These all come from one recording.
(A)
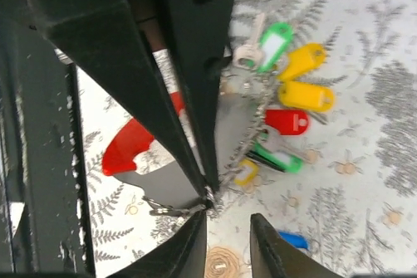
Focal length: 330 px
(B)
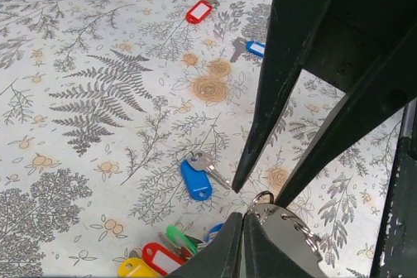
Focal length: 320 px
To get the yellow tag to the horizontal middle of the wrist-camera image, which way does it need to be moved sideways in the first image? Left
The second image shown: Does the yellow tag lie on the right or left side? Left
